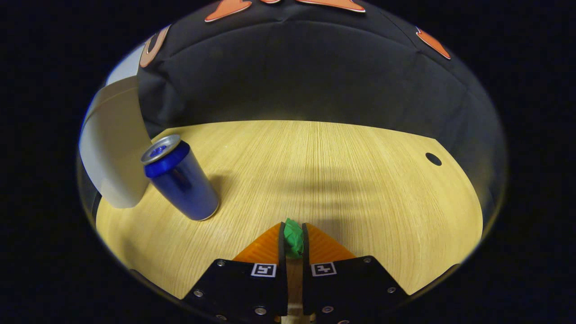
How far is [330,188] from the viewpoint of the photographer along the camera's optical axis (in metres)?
0.204

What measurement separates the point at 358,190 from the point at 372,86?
0.294m

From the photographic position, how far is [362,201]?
181 mm

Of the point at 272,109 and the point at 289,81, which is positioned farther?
the point at 272,109

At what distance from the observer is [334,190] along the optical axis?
0.201m

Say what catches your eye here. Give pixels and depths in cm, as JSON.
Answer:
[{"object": "light wooden table", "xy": [342, 180], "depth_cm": 21.6}, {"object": "cylindrical metal can", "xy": [182, 180], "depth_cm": 12.6}]

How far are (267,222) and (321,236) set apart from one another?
80mm

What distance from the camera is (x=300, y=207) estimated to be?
183 millimetres

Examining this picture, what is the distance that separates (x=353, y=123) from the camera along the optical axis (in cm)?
37.5

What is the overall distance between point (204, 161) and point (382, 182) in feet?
1.141

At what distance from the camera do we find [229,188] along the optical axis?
8.41 inches

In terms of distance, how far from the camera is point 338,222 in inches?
6.36

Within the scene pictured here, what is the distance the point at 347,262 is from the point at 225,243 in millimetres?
148

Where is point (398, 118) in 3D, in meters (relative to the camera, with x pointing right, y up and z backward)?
(0.326, 0.162, -0.311)

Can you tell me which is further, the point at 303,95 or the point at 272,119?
the point at 272,119

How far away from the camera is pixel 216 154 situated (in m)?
0.285

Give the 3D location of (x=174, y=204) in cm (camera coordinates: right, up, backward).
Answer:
(-14.6, -5.5, -13.4)

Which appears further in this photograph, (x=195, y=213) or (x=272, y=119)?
(x=272, y=119)
